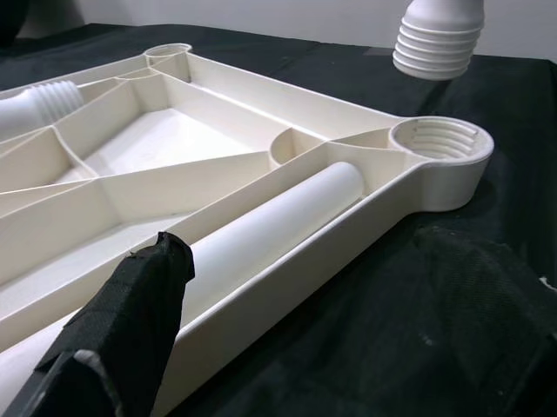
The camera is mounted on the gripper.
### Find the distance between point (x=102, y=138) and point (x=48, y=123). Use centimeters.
Straight line: 3.9 cm.

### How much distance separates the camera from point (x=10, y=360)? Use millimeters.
Roughly 111 mm.

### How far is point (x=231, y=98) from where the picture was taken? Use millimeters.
About 336 mm.

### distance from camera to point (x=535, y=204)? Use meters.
Estimated at 0.196 m.

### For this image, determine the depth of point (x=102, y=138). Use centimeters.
Maybe 28.6 cm.

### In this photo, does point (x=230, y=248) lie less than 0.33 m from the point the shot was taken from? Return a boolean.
true

